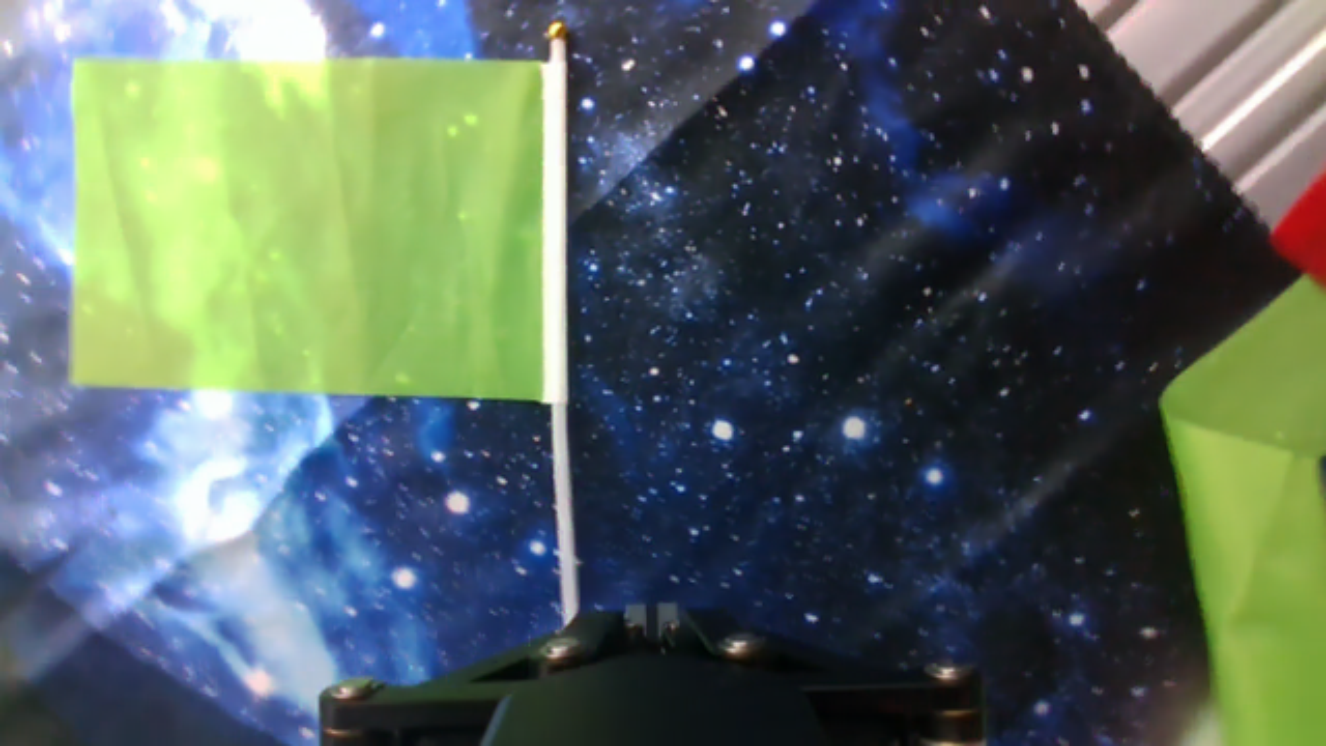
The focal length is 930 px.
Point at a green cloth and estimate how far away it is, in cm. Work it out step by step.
Pixel: (311, 228)
Opposite edges: (78, 226), (540, 230)
Apparent size = sqrt((540 - 78)**2 + (230 - 226)**2) = 462 px
Actual size ~ 19.3 cm
Distance from the camera = focal length * actual size / apparent size = 930 * 19.3 / 462 = 38.9 cm
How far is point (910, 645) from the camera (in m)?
0.383
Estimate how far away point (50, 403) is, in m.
0.393
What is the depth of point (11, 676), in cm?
39.7
